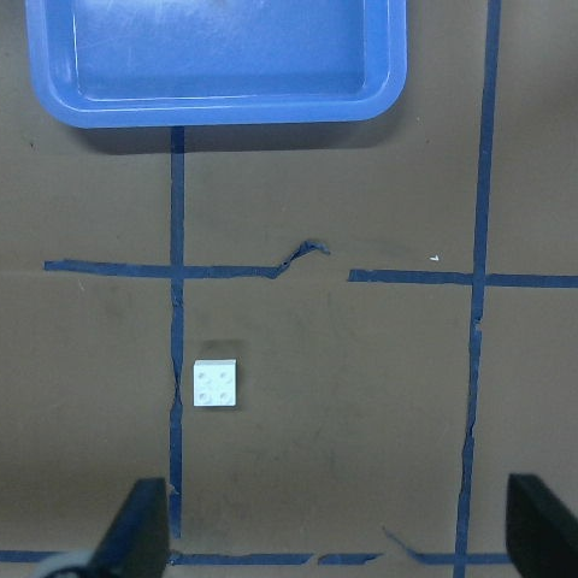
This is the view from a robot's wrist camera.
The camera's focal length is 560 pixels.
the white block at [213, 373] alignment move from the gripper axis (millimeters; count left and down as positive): (73, 36)
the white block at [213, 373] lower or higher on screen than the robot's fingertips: higher
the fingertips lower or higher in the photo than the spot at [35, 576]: higher
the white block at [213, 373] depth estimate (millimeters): 427
